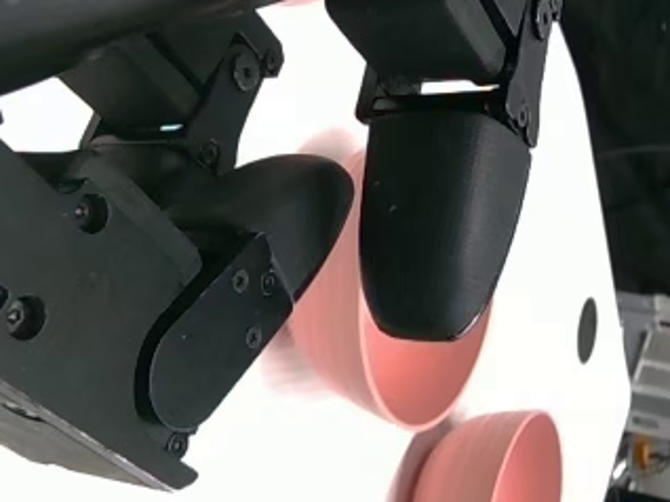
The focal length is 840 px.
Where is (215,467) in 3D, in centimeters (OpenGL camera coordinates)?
(-4.3, -7.9, -32.9)

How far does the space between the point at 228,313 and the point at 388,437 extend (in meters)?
0.347

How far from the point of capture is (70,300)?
3.67 inches

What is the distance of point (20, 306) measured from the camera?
0.089 metres

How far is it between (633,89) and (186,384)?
0.940 meters

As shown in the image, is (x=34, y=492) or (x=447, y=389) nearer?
(x=34, y=492)

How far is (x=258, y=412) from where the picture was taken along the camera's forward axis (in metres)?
0.347

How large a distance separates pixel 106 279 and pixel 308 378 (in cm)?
28.4

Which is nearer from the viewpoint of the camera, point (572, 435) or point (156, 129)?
point (156, 129)

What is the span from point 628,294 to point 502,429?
0.813m

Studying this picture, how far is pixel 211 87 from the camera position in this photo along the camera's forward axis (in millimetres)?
130

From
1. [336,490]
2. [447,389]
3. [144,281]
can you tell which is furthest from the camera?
[336,490]

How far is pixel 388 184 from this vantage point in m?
0.136

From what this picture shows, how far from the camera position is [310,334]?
327 millimetres

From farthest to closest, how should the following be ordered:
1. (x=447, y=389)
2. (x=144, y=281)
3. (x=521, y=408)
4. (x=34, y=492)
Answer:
1. (x=521, y=408)
2. (x=447, y=389)
3. (x=34, y=492)
4. (x=144, y=281)

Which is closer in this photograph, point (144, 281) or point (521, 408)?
point (144, 281)

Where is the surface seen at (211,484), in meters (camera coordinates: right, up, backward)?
(-0.044, -0.085, -0.328)

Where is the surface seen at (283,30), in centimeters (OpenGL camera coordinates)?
(-2.1, 8.8, -33.2)

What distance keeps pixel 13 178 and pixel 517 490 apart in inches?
19.03

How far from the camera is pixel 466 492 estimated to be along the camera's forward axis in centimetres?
43.4

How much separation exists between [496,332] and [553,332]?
119 millimetres

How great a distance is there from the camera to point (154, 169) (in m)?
0.129

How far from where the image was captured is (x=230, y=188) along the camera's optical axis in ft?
0.419
